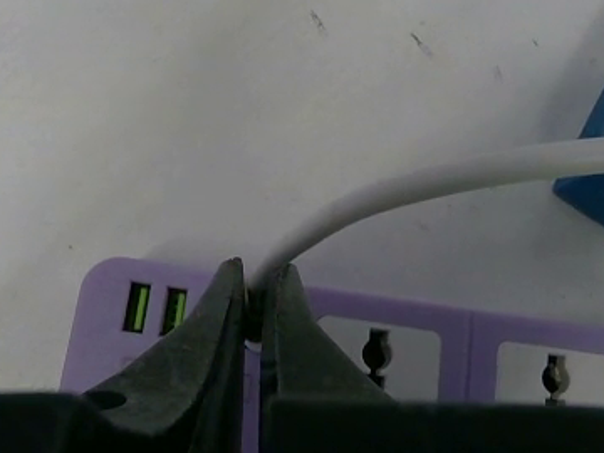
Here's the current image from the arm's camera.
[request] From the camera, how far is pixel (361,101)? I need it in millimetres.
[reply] 223 mm, roughly.
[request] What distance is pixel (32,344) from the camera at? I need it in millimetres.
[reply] Depth: 190 mm.
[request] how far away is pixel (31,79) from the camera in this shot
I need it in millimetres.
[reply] 207 mm, roughly.
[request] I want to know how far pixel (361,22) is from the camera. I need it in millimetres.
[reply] Looks like 230 mm.
